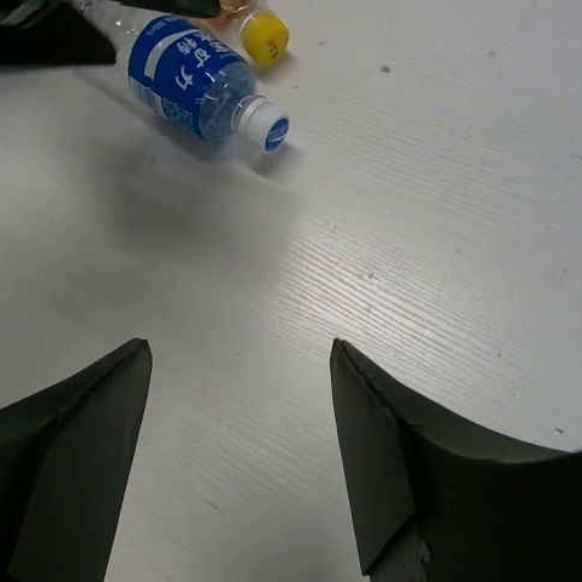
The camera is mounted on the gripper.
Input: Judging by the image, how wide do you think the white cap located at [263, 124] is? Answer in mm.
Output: My estimate is 33 mm.
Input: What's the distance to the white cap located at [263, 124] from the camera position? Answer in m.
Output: It's roughly 0.312 m from the lens.
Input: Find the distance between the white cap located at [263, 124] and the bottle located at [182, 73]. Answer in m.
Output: The distance is about 0.062 m.
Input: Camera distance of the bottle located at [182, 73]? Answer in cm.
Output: I'd say 30.7 cm.
